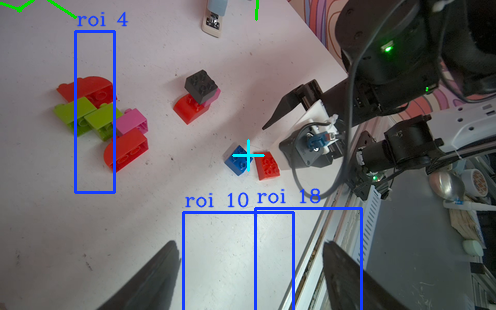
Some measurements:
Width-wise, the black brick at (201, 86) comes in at 3.7 centimeters.
